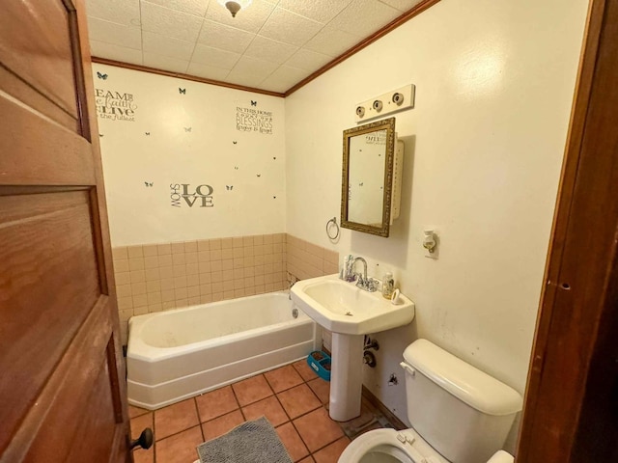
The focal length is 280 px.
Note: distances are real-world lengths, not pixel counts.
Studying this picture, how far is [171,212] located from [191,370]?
1.27 metres

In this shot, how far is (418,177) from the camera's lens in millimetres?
1475

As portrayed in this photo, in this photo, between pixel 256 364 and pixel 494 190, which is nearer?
pixel 494 190

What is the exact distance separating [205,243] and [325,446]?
1814mm

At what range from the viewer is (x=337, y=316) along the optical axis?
1434mm

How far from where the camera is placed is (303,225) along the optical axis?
2.58m

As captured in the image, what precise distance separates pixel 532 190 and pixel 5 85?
137cm

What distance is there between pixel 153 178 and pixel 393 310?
209 cm

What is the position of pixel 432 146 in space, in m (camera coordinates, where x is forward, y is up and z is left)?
(1.39, 0.43, -0.62)

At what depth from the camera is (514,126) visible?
1.07m

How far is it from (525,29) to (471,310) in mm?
1127

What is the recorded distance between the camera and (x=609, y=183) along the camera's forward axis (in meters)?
0.33

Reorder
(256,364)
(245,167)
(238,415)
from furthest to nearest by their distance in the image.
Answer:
(245,167) > (256,364) > (238,415)

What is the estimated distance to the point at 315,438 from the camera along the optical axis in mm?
1637

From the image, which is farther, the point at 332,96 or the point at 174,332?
the point at 174,332

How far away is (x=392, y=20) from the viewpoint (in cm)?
151

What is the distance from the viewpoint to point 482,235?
1201mm

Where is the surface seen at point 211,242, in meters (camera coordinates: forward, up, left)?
(2.57, -0.10, 0.90)

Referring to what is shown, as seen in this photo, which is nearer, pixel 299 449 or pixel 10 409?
pixel 10 409

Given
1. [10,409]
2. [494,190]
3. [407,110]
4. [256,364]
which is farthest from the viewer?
[256,364]

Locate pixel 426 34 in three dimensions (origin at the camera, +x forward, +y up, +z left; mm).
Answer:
(1367, 976, -580)

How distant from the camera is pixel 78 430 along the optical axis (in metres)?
0.43

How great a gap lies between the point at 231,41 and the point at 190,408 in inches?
94.9
